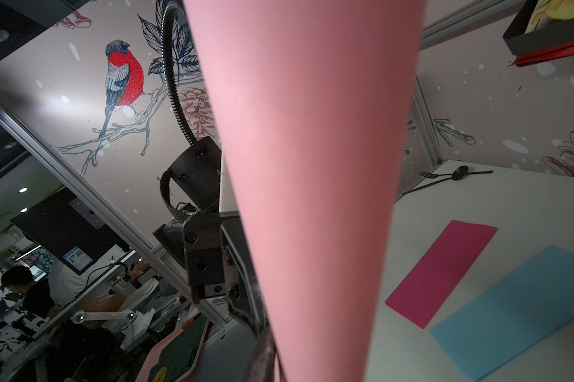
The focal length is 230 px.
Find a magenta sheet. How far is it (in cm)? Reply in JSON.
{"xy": [416, 299], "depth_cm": 54.4}
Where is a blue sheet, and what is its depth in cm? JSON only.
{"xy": [550, 289], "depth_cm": 41.9}
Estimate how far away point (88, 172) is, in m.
0.67
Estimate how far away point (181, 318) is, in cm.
113.0
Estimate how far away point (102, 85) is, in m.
0.63
